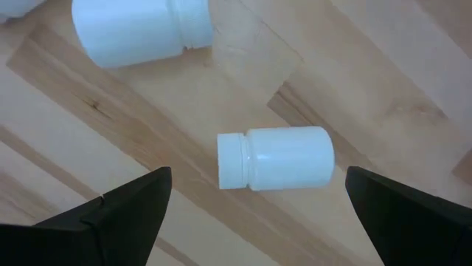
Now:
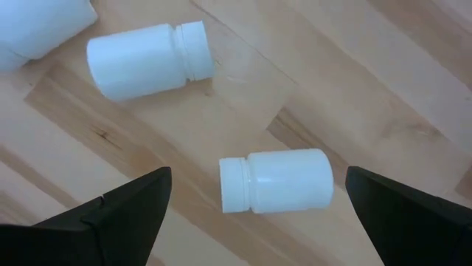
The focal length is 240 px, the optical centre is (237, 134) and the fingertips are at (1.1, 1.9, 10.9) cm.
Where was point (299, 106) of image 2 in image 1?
[302, 81]
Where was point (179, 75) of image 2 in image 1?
[175, 43]
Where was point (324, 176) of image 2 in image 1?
[325, 155]
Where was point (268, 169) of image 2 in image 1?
[269, 147]
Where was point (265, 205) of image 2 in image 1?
[263, 183]
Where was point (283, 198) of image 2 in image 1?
[282, 176]
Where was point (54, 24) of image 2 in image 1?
out of view
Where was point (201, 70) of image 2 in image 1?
[200, 38]
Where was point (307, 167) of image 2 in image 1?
[309, 145]
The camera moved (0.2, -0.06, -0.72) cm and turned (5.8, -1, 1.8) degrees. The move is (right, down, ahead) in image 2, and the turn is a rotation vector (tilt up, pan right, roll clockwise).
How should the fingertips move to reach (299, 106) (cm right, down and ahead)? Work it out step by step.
In image 1: (302, 81)
Lens distortion: small
With the camera's turn undone = (302, 81) rotated by (-5.8, 1, -1.8) degrees = (304, 104)
Shift in x = 304 - 299 = 5 px, too small to triangulate
Estimated depth ≈ 18.5 cm
Right of the camera = (x - centre x) × depth / focal length = (299 - 237) × 18.5 / 240 = 4.8 cm
Down from the camera = (y - centre y) × depth / focal length = (106 - 134) × 18.5 / 240 = -2.2 cm
From the fingertips = (right, down, depth) - fingertips = (4.8, -2.2, 18.5) - (1.1, 1.9, 10.9) = (3.7, -4.1, 7.6) cm
If I closed now, would that point be between the fingertips? no
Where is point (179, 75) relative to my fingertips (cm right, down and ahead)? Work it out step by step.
In image 1: (175, 43)
Lens distortion: small
With the camera's turn undone = (175, 43) rotated by (-5.8, 1, -1.8) degrees = (179, 72)
Shift in y = 72 - 75 = -3 px, too small to triangulate
Estimated depth ≈ 14.8 cm
Right of the camera = (x - centre x) × depth / focal length = (179 - 237) × 14.8 / 240 = -3.6 cm
Down from the camera = (y - centre y) × depth / focal length = (75 - 134) × 14.8 / 240 = -3.6 cm
From the fingertips = (right, down, depth) - fingertips = (-3.6, -3.6, 14.8) - (1.1, 1.9, 10.9) = (-4.7, -5.5, 3.9) cm
If I closed now, would that point be between the fingertips? no
